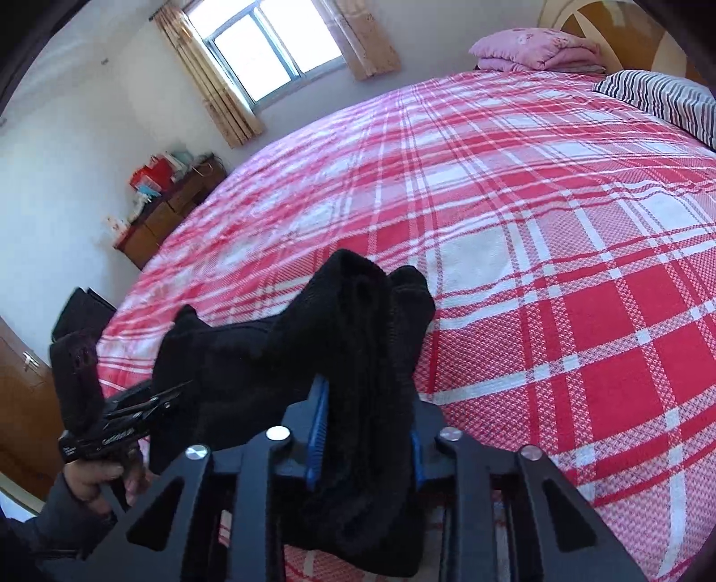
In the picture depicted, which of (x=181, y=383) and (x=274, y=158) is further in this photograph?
(x=274, y=158)

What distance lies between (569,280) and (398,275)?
10.3cm

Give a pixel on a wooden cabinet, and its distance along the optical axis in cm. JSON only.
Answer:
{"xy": [166, 215], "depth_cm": 168.5}

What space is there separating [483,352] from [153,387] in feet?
0.801

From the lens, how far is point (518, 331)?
0.117m

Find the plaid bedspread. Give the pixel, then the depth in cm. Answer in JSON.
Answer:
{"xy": [537, 224], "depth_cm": 14.9}

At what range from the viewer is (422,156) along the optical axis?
341 mm

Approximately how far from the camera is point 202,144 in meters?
2.129

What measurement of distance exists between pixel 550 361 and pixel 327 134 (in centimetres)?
90.1

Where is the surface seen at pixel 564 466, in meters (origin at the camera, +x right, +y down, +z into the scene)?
(0.079, 0.062, 0.070)

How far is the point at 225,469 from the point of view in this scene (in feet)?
0.209

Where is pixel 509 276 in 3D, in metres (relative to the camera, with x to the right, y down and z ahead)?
(0.085, -0.017, 0.139)

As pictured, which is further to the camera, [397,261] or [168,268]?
[168,268]

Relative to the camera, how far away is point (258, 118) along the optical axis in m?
1.962

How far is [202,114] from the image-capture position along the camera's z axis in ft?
6.159

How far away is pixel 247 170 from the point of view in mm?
968

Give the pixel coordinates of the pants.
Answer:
[251,358]

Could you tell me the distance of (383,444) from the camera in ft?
0.292

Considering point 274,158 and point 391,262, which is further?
point 274,158

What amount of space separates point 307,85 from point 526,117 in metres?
2.216
